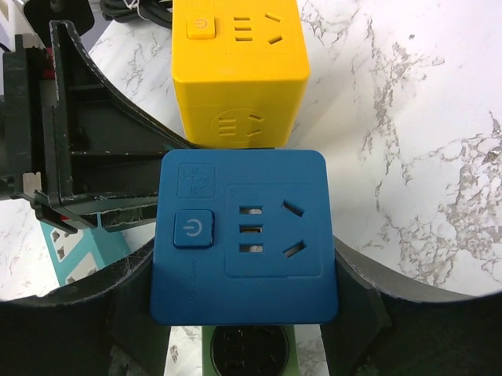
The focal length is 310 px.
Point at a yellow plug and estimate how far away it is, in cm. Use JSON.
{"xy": [241, 70], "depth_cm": 12.8}
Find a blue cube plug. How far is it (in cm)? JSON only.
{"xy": [245, 251], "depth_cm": 10.2}
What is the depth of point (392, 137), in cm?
18.1
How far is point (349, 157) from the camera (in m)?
0.190
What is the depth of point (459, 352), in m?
0.048
